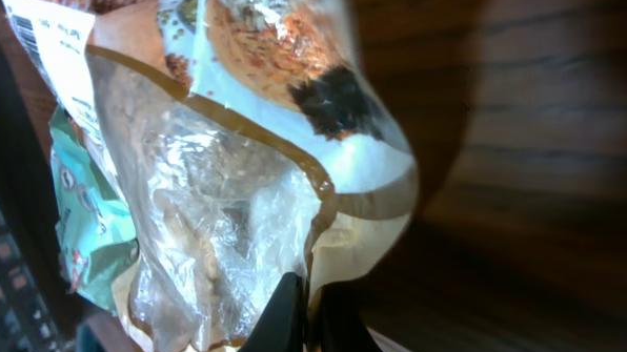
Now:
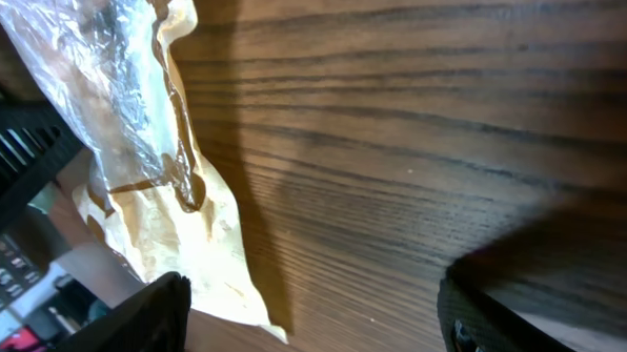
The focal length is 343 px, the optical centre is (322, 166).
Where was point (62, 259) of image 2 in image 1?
[91, 323]
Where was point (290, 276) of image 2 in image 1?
out of view
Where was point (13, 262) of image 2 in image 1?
[36, 328]
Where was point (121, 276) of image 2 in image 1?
out of view
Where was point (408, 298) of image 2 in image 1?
out of view
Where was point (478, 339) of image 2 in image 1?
on the gripper
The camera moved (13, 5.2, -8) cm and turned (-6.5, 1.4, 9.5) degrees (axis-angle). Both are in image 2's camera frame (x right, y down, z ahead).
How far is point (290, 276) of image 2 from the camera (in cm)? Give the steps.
Match in image 1: out of view, so can't triangulate
Depth ~ 14.2 cm
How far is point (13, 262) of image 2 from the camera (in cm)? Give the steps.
Match in image 1: (36, 328)
Lens distortion: small
Without the rotation = (36, 328) rotated by (6.5, -1.4, -9.5) degrees = (64, 329)
Shift in y = 329 - 262 = 67 px
Pixels from centre = 329 - 166 = 163 px
Depth = (focal length * move down - pixels from centre * move ahead) / shift = (343 * 5.2 - 163 * (-8)) / 67 = (1783.6 - (-1304)) / 67 = 3087.6 / 67 = 46.1 cm
